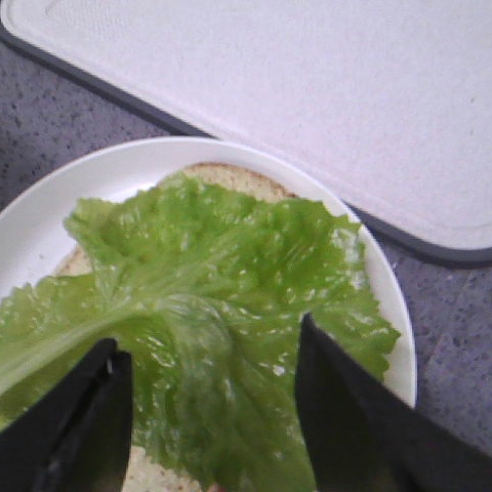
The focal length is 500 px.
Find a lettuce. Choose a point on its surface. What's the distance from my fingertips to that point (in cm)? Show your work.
Where the fingertips would meet: at (213, 372), depth ≈ 11.7 cm
Lettuce: at (207, 276), depth ≈ 18.4 cm
Ahead = object depth - fingertip depth = 18.4 - 11.7 = 6.7 cm
Right of the fingertips ≈ -0.1 cm
Down from the fingertips ≈ -1.7 cm
Total distance = √(ahead² + right² + down²) = √(6.7² + (-0.1)² + (-1.7)²) = 6.9 cm
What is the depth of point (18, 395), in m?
0.171
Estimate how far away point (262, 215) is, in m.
0.194
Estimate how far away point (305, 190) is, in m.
0.220
